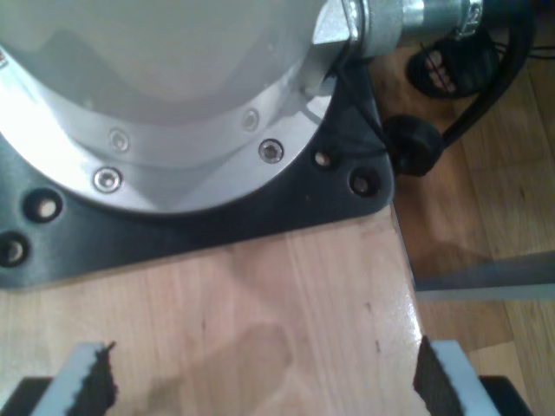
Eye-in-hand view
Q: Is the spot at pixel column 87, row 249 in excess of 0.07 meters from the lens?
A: yes
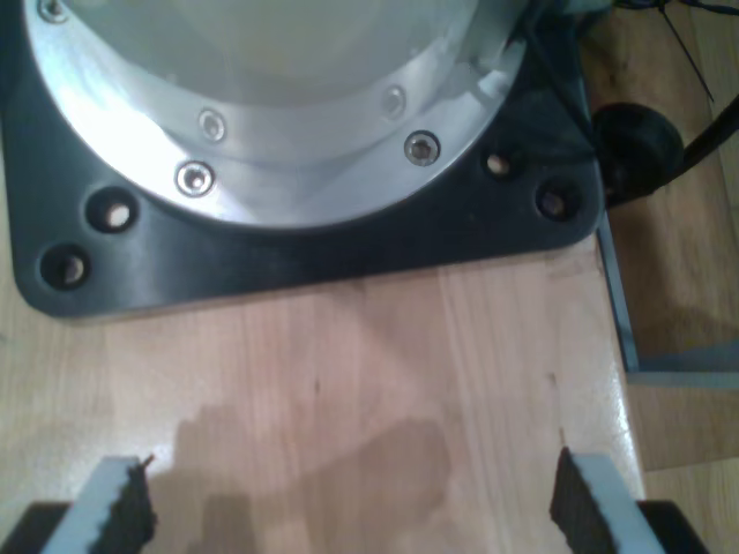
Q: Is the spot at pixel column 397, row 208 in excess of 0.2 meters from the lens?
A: no
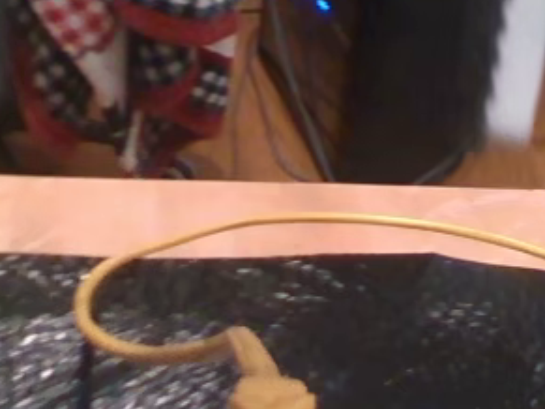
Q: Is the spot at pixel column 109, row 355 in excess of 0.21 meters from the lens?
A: yes
